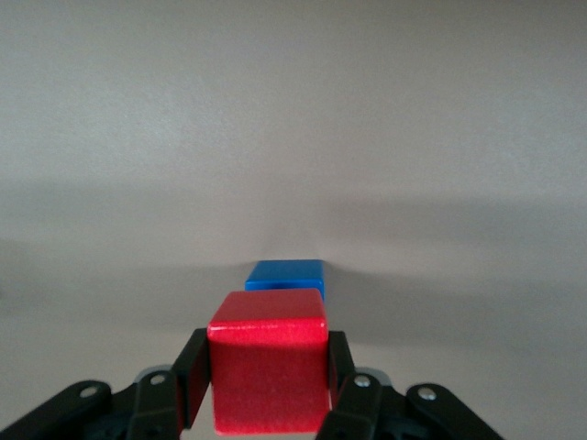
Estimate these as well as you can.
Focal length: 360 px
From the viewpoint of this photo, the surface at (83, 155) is 26.1 cm away.
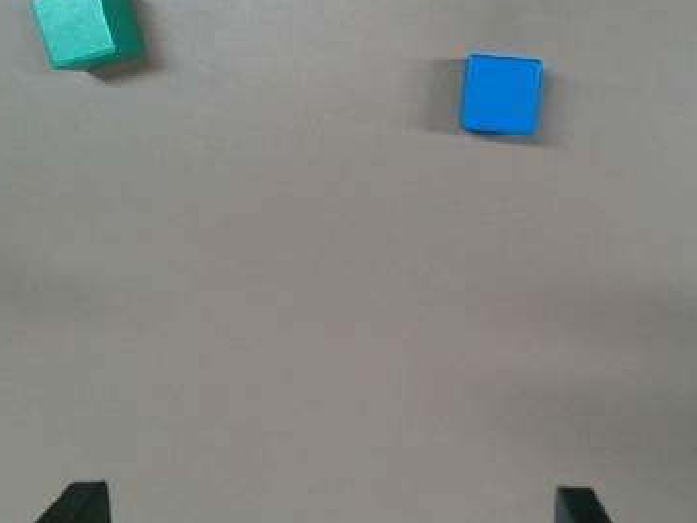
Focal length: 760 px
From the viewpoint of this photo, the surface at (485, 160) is 54.7 cm away.
